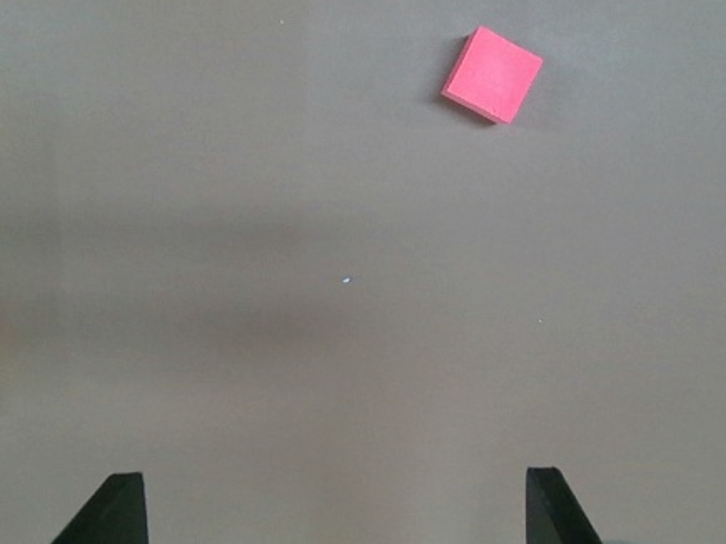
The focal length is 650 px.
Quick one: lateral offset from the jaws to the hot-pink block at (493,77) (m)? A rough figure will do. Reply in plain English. To line the gripper up with the hot-pink block at (493,77), it needs to move 0.11 m to the right.
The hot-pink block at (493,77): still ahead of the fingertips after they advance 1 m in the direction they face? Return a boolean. false
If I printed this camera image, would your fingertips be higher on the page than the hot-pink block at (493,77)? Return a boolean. False.
